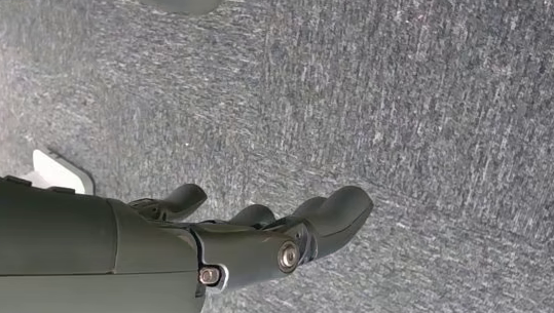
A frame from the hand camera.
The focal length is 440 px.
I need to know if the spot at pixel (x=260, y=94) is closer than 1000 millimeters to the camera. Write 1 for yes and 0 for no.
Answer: 1
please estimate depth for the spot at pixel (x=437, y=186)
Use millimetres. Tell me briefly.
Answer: About 618 millimeters.
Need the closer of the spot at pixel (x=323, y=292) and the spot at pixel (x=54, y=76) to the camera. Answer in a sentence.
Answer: I'd say the spot at pixel (x=323, y=292).
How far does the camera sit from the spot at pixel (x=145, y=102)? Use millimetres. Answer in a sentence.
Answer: Its depth is about 904 millimeters.
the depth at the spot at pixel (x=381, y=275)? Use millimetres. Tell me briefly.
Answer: 713 millimeters, roughly.
